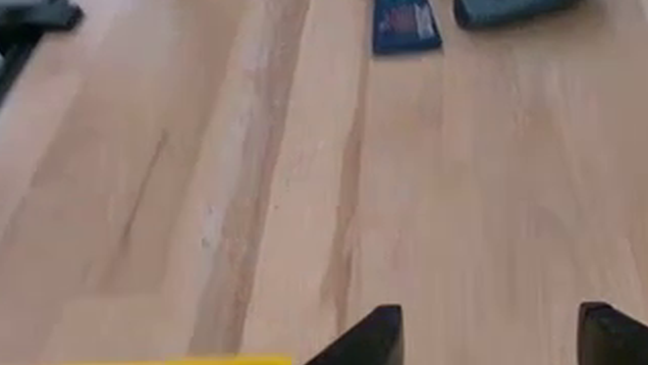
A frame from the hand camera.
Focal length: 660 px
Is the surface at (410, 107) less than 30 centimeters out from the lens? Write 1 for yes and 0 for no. 0
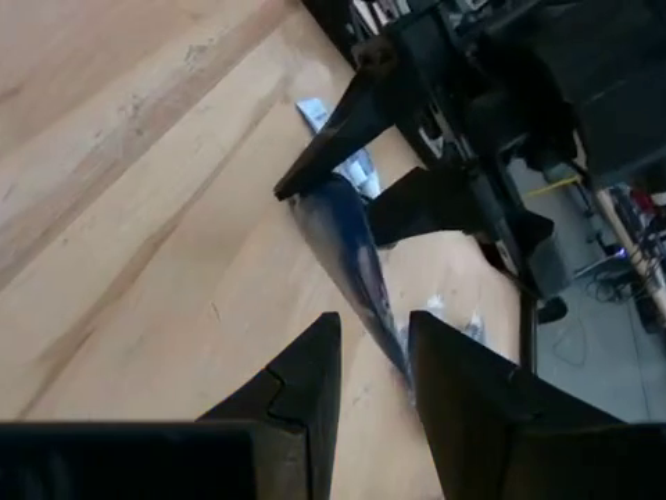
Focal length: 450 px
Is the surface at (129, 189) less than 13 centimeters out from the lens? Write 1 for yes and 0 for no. 0
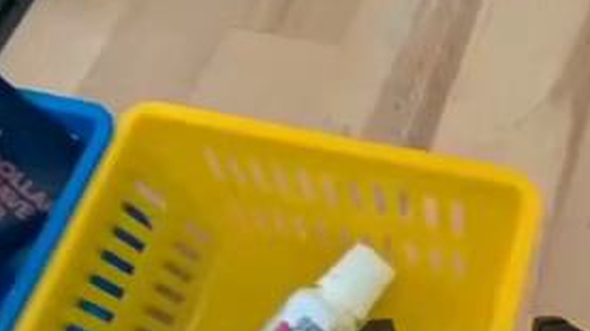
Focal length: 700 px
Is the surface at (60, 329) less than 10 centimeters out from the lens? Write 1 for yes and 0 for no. 0
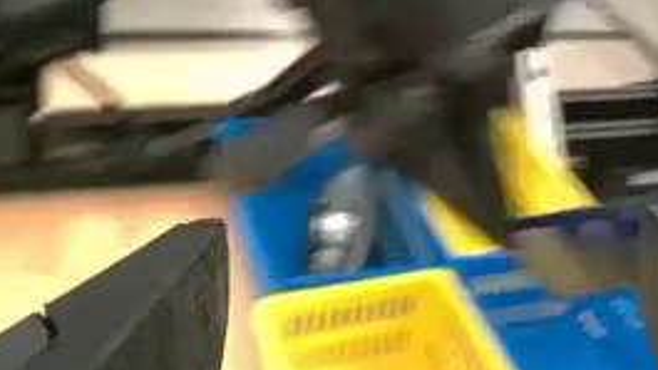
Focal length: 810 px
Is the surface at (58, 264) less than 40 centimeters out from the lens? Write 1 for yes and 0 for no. 0
